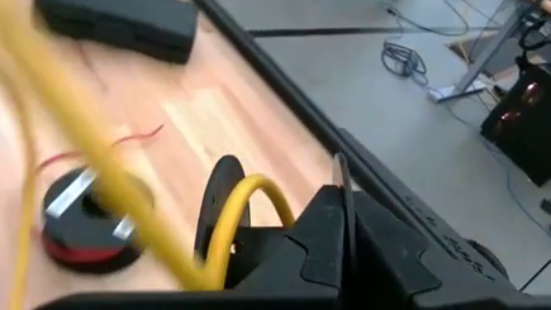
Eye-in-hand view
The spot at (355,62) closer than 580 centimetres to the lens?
Yep
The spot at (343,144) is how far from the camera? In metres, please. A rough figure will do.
0.44
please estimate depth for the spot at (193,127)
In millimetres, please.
408
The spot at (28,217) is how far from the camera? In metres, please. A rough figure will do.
0.29
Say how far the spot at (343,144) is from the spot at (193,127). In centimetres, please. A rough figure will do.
16
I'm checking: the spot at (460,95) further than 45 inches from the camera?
Yep
